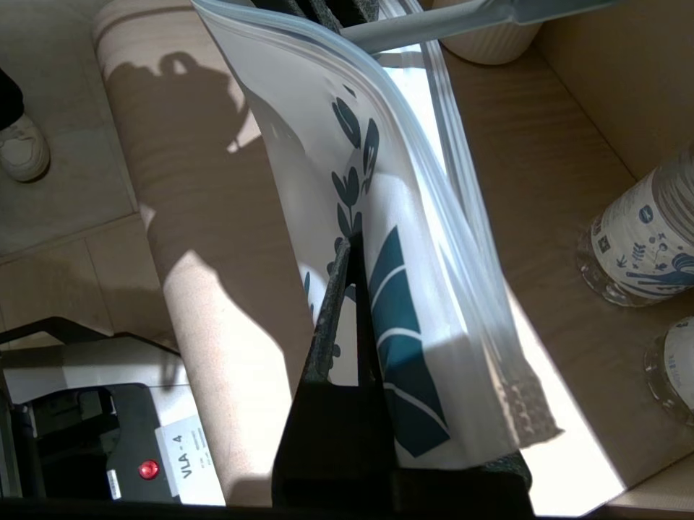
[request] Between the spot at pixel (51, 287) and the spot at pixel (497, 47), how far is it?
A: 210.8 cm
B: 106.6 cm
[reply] B: 106.6 cm
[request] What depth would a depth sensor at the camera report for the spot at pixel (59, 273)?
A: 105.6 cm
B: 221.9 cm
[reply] A: 105.6 cm
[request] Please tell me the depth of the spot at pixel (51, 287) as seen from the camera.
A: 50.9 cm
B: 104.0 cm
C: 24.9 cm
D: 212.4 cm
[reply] B: 104.0 cm
